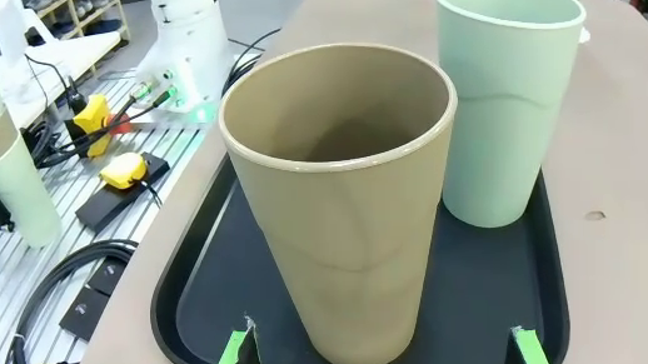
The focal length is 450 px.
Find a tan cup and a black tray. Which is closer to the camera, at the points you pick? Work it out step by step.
Tan cup: pixel (335, 130), depth ~ 21.5 cm
Black tray: pixel (493, 280), depth ~ 28.9 cm
Depths: 21.5 < 28.9
Answer: tan cup
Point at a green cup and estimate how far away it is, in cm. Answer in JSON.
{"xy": [508, 30], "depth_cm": 20.3}
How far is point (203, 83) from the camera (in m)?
0.691
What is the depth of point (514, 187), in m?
0.291
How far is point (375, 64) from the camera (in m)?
0.190
